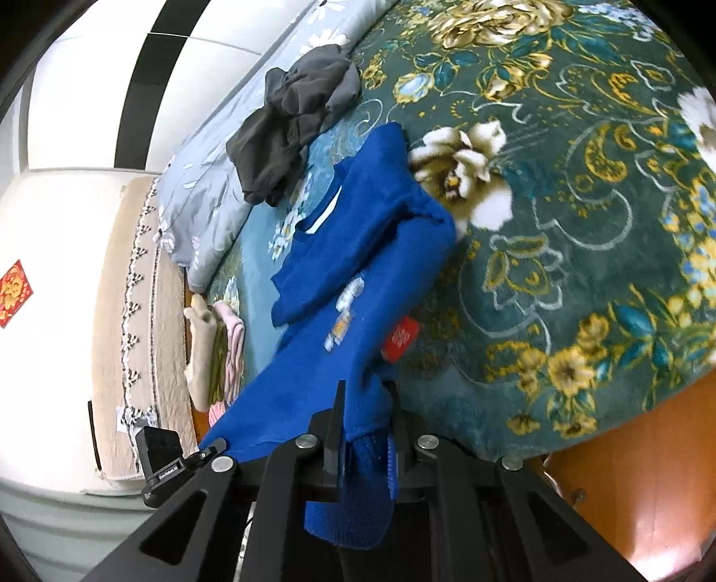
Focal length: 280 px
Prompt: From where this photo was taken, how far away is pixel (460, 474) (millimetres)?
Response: 64mm

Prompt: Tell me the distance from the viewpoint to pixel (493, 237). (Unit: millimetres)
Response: 228mm

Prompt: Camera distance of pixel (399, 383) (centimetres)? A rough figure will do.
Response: 32cm

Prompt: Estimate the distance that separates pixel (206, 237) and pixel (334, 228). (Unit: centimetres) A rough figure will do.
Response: 86cm

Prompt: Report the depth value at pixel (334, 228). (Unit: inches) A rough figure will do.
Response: 15in

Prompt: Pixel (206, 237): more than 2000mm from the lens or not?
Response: No

